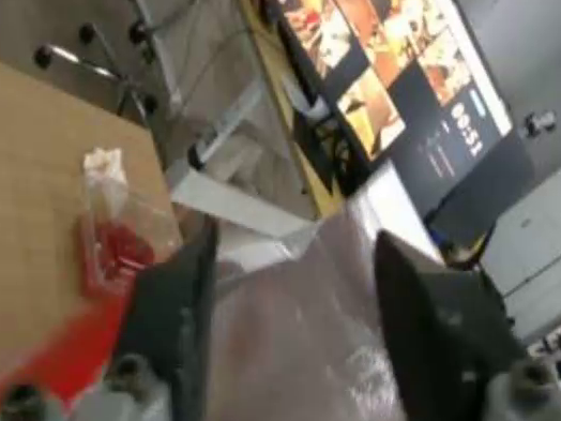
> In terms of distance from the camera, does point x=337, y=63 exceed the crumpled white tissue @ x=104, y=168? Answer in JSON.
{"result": true}
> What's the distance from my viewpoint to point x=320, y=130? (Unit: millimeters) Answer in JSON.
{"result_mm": 1499}
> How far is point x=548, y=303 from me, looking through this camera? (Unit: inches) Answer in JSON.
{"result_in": 181}
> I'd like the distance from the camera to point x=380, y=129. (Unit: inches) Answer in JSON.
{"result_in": 57}
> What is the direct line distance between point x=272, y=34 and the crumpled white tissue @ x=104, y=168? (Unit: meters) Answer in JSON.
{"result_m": 1.05}
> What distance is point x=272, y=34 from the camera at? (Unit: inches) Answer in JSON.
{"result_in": 65}
